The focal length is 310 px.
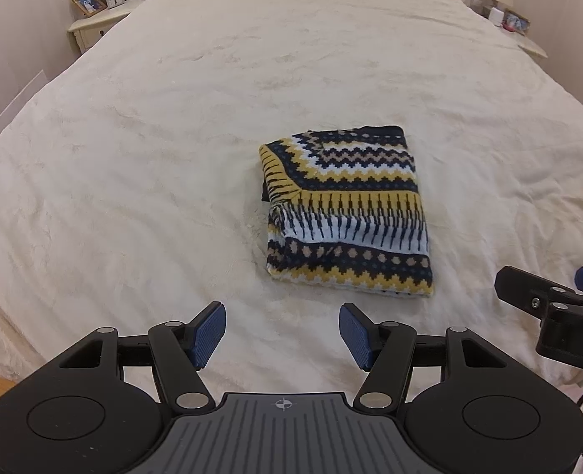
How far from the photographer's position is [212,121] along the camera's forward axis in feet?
1.723

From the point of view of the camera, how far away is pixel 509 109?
0.603 metres

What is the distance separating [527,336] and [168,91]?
78.2cm

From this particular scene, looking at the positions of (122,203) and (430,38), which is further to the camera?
(430,38)

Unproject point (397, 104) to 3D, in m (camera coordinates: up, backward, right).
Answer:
(0.276, -0.578, 0.222)

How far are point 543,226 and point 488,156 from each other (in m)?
0.178

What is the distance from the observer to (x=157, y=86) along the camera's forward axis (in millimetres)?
588

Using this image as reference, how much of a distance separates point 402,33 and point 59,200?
3.265 feet

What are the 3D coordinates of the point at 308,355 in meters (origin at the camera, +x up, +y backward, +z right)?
(-0.125, -0.309, 0.018)

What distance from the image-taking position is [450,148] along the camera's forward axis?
0.513 meters

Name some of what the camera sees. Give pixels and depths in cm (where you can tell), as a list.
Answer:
- cream bedspread (142, 160): 45.7 cm
- small knitted garment (348, 215)

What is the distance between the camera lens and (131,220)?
1.287ft

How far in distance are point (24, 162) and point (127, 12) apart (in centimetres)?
132.4

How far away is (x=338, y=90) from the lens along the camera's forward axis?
1.963 feet

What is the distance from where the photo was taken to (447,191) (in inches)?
17.75

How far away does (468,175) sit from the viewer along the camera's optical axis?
0.476 metres

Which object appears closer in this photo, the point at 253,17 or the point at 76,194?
the point at 76,194

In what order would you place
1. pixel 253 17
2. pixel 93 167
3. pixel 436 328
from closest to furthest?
pixel 436 328 → pixel 93 167 → pixel 253 17
